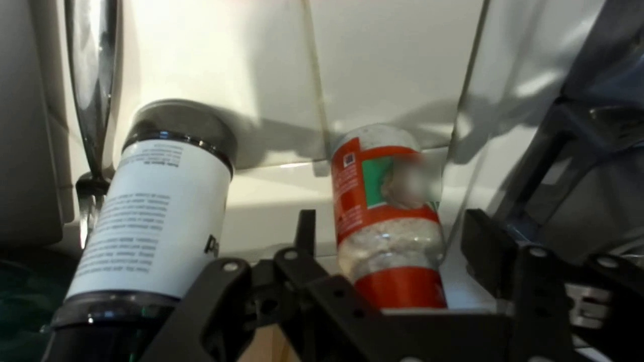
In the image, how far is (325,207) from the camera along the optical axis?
22.4 centimetres

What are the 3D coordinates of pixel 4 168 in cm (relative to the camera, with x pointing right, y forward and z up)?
(-13.7, 15.9, 0.7)

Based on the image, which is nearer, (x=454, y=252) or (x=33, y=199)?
(x=33, y=199)

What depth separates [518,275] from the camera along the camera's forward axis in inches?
4.00

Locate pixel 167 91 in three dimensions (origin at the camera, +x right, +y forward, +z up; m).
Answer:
(-0.063, 0.148, 0.037)

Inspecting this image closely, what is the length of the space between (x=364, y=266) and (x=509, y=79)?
0.101 meters

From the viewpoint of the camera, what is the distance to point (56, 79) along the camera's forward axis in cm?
14.0

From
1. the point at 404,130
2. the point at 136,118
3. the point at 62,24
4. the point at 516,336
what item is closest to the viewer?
the point at 516,336

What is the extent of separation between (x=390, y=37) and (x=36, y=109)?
13.5 cm

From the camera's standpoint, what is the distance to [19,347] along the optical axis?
225 mm

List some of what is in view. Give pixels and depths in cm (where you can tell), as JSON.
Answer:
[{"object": "orange bottle", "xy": [385, 227], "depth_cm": 13.7}, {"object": "white-labelled bottle", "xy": [151, 216]}]

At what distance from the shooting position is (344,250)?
142 millimetres

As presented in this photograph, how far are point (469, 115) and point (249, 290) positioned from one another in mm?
127

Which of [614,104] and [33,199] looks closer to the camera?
[614,104]

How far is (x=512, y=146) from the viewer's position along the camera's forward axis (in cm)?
19.5

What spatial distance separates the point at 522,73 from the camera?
0.156m

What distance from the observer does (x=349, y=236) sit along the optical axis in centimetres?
14.2

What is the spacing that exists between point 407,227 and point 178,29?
0.108m
